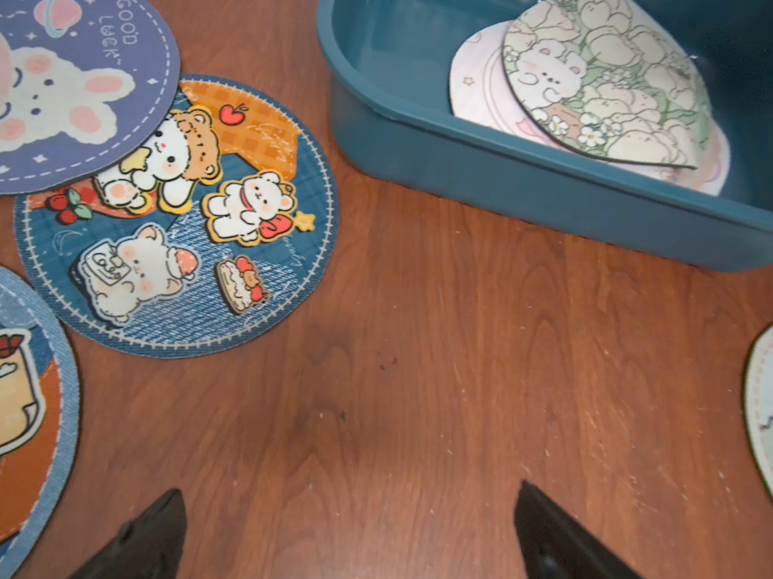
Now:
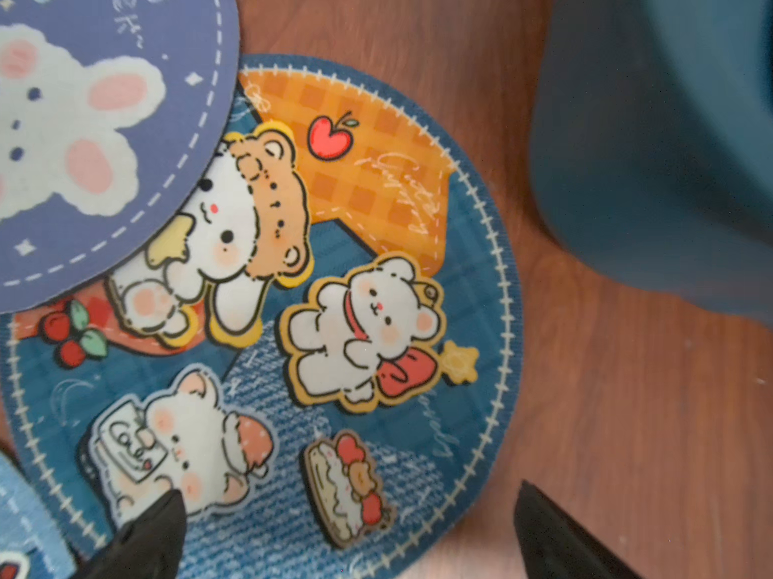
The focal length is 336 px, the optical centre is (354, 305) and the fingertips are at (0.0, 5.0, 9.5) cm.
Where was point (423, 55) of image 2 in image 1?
[284, 81]
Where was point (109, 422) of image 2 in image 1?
[92, 253]
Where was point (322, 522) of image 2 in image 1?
[227, 301]
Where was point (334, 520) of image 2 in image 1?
[235, 300]
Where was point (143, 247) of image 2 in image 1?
[118, 162]
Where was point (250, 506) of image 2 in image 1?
[183, 295]
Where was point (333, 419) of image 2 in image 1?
[234, 249]
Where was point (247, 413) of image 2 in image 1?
[182, 247]
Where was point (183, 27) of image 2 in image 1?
[146, 57]
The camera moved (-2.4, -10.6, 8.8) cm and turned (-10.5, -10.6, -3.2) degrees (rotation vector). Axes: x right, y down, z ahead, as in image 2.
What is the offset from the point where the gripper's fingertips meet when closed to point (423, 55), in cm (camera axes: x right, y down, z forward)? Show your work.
Match in image 1: (284, 81)
Lens distortion: small, but non-square pixels can throw off triangulation
Depth by eye ≈ 12.7 cm
Right of the camera ≈ 2.6 cm
Down from the camera ≈ -8.9 cm
From the fingertips = (right, down, depth) - fingertips = (2.6, -8.9, 12.7) - (0.0, 5.0, 9.5) = (2.6, -13.9, 3.2) cm
Would the fingertips close on that exact spot? no
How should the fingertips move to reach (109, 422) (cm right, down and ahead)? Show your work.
Match in image 1: (92, 253)
Lens distortion: small
Without the rotation = (92, 253) rotated by (10.5, 10.6, 3.2) degrees = (176, 185)
Parallax in y = 185 - 422 = -237 px
Pixels from centre = 185 - 305 = -120 px
Depth = (focal length * move down - pixels from centre * move ahead) / parallax = (336 * (-10.6) - (-120) * 8.8) / (-237) = (-3561.6 - (-1056)) / (-237) = -2505.6 / (-237) = 10.6 cm
Right of the camera ≈ -7.7 cm
Down from the camera ≈ 3.4 cm
From the fingertips = (right, down, depth) - fingertips = (-7.7, 3.4, 10.6) - (0.0, 5.0, 9.5) = (-7.7, -1.6, 1.1) cm
Would the fingertips close on that exact spot? no
